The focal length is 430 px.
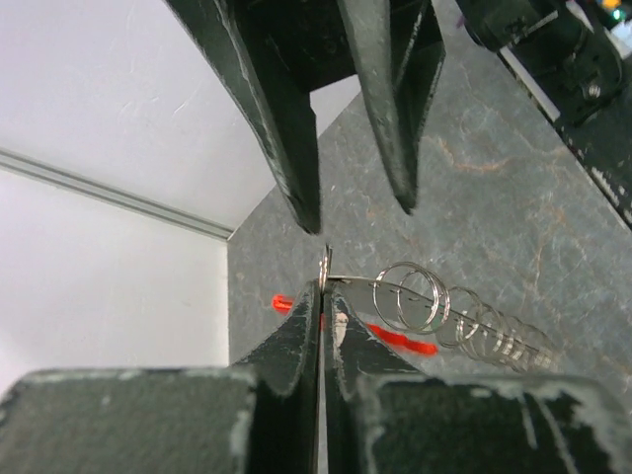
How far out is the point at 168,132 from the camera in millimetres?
845

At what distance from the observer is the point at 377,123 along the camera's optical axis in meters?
0.137

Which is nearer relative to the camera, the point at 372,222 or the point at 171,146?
the point at 372,222

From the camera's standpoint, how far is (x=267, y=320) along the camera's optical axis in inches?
31.41

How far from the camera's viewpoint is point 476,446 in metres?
0.030

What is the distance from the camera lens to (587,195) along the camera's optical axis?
1.312 feet

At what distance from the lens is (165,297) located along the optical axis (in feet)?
2.936

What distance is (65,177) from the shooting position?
882 millimetres

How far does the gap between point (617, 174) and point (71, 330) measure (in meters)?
0.818

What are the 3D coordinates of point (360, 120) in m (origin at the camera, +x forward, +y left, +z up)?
(0.748, -0.079, 0.204)

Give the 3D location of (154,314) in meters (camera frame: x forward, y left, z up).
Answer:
(0.855, 0.320, -0.154)

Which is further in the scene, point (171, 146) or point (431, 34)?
point (171, 146)

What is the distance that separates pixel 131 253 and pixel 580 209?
2.672 feet

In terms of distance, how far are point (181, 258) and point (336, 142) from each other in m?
0.446

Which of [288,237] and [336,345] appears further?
[288,237]

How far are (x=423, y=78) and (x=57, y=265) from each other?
82.0 cm

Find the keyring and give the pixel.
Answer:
[324, 270]

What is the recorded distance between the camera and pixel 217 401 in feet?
0.106
